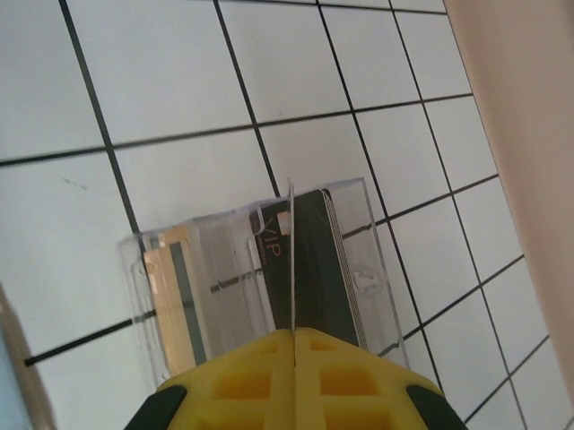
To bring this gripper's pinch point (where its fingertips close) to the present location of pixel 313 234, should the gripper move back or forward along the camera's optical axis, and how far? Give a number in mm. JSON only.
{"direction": "forward", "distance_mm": 68}

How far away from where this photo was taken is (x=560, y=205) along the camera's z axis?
396 mm

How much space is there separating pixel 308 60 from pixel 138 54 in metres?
0.136

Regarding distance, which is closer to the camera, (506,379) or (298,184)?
(298,184)

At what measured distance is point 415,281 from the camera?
12.47 inches

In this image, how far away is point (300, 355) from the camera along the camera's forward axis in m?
0.074

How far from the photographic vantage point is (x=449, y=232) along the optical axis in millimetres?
352

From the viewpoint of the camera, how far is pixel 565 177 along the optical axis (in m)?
0.386

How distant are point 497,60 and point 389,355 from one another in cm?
35.9

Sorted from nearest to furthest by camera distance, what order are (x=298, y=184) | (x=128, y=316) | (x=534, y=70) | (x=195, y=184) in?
(x=128, y=316), (x=195, y=184), (x=298, y=184), (x=534, y=70)

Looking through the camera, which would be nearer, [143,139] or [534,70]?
[143,139]

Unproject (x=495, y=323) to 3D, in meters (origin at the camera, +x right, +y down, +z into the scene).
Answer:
(0.218, 0.110, 0.367)

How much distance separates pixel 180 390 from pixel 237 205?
18.4 cm

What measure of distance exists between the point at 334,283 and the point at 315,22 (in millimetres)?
248

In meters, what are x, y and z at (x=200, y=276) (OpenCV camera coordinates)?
(-0.040, 0.027, 0.166)

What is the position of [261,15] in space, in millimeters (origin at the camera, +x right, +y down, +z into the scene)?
(-20, -160, 277)

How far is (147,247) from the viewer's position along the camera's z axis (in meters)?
0.208

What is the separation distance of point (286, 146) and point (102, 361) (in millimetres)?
183

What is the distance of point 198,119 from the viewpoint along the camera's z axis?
237mm

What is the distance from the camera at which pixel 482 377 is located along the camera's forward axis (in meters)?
0.343

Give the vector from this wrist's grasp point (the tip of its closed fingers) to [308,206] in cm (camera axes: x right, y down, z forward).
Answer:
(0.8, -4.0, 6.8)

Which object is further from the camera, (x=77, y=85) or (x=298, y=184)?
(x=298, y=184)

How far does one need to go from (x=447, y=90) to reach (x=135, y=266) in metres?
0.365

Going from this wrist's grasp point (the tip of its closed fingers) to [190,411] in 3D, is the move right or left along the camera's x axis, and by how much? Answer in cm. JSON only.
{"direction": "left", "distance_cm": 1.8}

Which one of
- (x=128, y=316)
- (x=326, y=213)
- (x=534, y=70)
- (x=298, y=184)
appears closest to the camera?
(x=326, y=213)

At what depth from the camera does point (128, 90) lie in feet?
0.712

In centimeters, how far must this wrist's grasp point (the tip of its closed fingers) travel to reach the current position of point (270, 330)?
9.6
